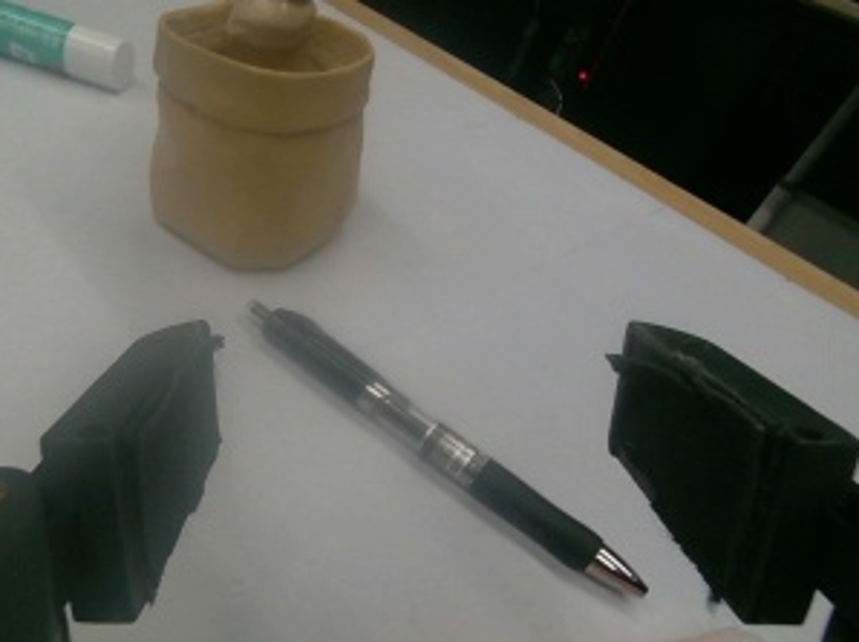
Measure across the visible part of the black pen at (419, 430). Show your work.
True size ≈ 14.8 cm
Edges: (251, 304), (639, 594)
Size in pixels = √((639 - 251)² + (594 - 304)²) = 484 px
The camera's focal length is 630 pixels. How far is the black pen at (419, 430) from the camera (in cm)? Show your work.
Depth = focal length · true size / size in pixels = 630 · 14.8 / 484 = 19.3 cm
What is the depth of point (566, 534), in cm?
17.4
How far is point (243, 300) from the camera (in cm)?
22.8
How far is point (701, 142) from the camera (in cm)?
152.8
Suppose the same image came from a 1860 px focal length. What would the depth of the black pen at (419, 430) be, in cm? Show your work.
Depth = focal length · true size / size in pixels = 1860 · 14.8 / 484 = 56.9 cm
